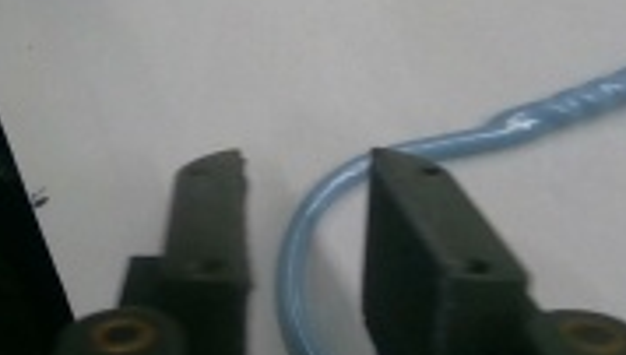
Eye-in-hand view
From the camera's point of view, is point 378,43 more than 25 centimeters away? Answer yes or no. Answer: no
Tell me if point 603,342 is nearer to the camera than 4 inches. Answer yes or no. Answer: yes
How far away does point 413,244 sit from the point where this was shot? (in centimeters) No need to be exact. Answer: The depth is 8 centimeters.
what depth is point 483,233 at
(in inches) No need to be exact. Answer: 3 inches, roughly.
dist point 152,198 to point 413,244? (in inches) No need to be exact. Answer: 3 inches
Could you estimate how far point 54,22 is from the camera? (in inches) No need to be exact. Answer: I'd estimate 6 inches.
